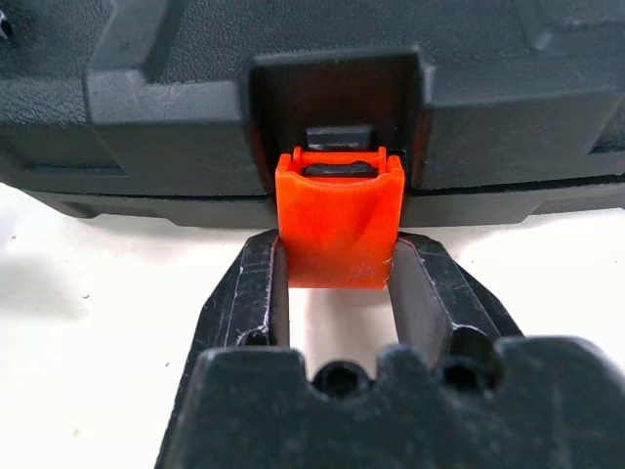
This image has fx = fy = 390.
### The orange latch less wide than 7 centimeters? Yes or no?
Yes

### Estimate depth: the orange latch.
Maybe 8.9 centimeters.

